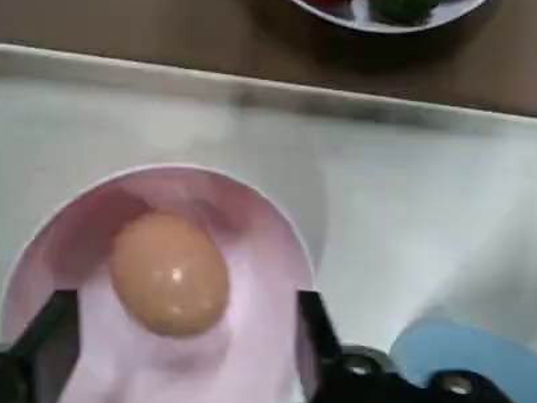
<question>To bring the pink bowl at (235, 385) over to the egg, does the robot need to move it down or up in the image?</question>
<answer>up</answer>
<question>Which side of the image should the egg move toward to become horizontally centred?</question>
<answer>right</answer>
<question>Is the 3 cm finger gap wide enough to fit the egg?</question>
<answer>no</answer>
